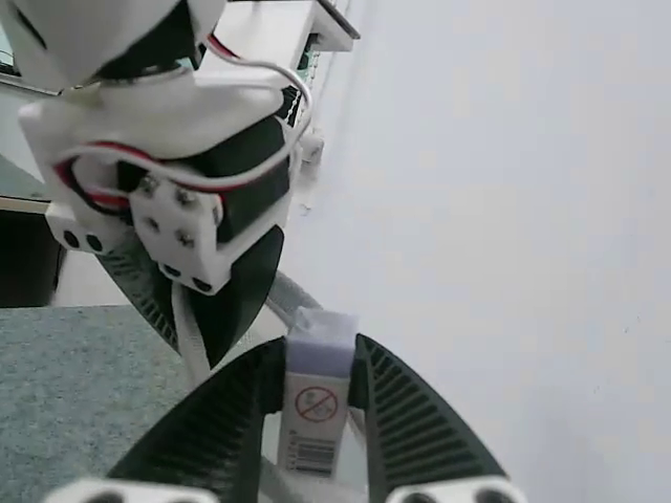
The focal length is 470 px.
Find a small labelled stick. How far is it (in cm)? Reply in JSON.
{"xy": [316, 410], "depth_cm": 12.2}
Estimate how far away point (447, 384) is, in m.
0.46
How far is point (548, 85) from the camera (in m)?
0.43
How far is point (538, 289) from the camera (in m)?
0.42
